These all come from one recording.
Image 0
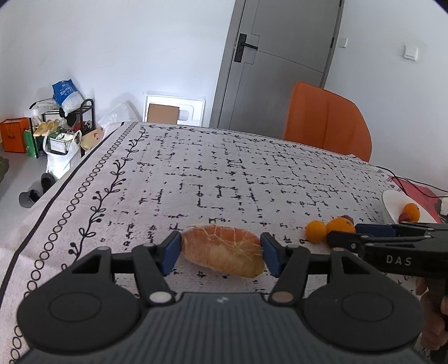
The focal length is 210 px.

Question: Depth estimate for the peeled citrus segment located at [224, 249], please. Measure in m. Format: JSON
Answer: {"estimate_m": 0.133}

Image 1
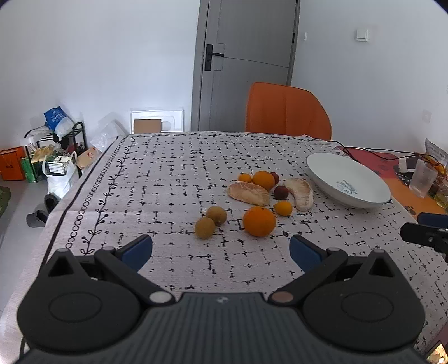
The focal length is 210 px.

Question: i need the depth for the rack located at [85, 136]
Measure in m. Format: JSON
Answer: {"estimate_m": 1.578}

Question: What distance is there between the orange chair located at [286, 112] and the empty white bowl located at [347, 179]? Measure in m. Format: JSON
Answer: {"estimate_m": 0.589}

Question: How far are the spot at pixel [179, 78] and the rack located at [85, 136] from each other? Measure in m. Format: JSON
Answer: {"estimate_m": 1.013}

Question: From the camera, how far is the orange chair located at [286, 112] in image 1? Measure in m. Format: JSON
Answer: {"estimate_m": 0.911}

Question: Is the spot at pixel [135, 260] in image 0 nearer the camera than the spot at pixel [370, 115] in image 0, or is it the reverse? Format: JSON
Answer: {"estimate": "spot at pixel [135, 260] in image 0"}

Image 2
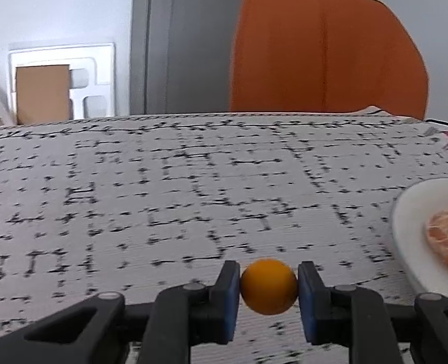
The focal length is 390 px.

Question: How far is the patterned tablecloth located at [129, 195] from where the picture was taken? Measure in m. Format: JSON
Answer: {"estimate_m": 0.318}

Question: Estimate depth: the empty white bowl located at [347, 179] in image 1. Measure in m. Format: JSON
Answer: {"estimate_m": 0.427}

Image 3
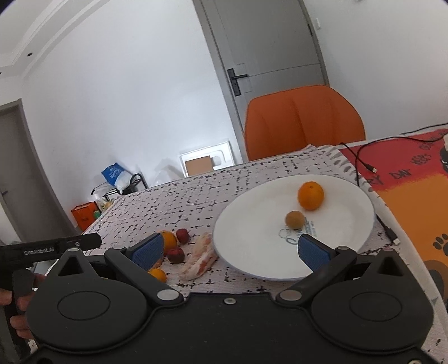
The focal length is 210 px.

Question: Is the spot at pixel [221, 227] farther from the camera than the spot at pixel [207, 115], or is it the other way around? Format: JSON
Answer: {"estimate": "spot at pixel [207, 115]"}

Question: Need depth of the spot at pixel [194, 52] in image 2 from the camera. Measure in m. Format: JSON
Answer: {"estimate_m": 1.606}

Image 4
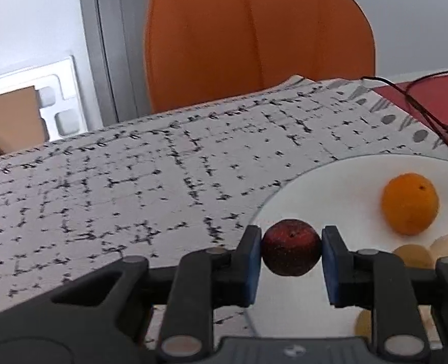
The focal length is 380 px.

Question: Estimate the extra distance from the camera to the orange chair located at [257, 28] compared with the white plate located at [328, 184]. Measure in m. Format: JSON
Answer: {"estimate_m": 0.445}

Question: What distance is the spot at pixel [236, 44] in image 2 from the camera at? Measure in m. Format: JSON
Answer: {"estimate_m": 0.626}

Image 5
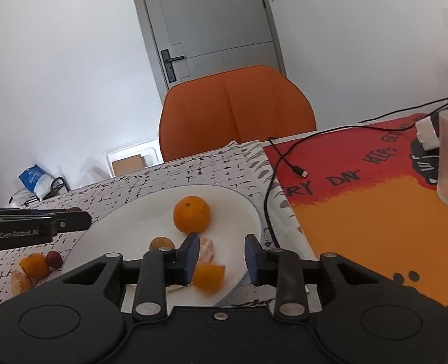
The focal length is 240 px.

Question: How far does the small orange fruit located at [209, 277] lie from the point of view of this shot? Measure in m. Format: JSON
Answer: {"estimate_m": 0.170}

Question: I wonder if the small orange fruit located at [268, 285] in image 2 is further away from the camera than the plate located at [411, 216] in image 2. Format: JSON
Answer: {"estimate": false}

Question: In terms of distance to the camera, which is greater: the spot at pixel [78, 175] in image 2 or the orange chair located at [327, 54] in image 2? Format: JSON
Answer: {"estimate": "orange chair located at [327, 54] in image 2"}

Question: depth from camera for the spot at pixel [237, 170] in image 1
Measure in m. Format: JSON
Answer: {"estimate_m": 0.410}

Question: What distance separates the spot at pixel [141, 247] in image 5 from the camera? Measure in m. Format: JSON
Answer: {"estimate_m": 0.262}

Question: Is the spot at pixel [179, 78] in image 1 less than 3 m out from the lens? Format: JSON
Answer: {"estimate": true}

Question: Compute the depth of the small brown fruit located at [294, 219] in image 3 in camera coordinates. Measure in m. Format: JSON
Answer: {"estimate_m": 0.262}

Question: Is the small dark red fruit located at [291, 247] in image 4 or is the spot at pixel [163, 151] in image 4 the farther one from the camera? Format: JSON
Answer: {"estimate": "spot at pixel [163, 151] in image 4"}

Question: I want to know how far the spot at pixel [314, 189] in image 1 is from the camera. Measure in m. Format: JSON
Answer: {"estimate_m": 0.383}

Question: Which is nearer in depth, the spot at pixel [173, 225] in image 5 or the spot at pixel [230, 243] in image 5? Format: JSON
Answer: {"estimate": "spot at pixel [230, 243] in image 5"}

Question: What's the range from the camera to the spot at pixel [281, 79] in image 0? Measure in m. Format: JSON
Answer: {"estimate_m": 1.463}

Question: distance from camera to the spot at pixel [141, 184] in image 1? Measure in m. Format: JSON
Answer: {"estimate_m": 0.341}

